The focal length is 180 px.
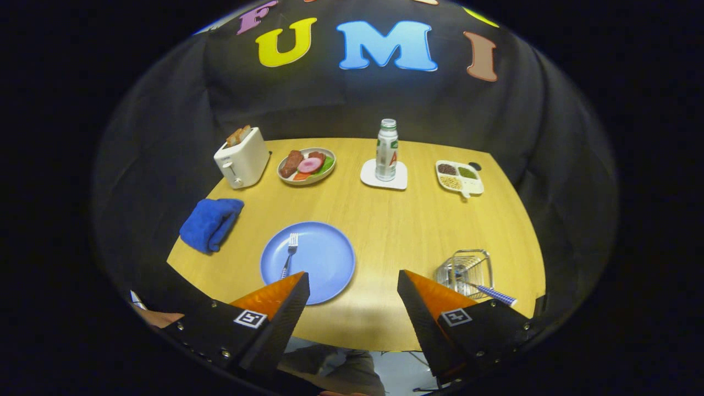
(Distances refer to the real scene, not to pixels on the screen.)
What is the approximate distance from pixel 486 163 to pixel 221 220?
937mm

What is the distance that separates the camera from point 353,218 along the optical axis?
43.5 centimetres

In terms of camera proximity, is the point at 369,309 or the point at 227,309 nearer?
the point at 227,309

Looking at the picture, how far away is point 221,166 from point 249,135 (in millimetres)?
161

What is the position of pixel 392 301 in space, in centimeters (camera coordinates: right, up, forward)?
(6.5, -19.8, 27.8)

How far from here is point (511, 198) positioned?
17.04 inches

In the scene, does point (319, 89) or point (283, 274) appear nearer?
point (283, 274)

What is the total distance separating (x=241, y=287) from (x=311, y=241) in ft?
0.700

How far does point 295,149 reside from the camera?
73.4 cm

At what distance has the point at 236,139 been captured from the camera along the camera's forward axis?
47.6cm

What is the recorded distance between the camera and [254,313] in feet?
0.211

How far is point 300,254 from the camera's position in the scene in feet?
1.174

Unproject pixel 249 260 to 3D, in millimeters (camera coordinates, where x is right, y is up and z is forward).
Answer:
(-252, -150, 352)

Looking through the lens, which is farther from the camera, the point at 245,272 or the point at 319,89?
the point at 319,89

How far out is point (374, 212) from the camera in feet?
1.458

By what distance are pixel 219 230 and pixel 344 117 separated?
25.56 inches

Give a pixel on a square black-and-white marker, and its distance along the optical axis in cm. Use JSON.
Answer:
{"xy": [250, 318], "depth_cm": 5.9}

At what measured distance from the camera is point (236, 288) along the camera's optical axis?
0.298 m
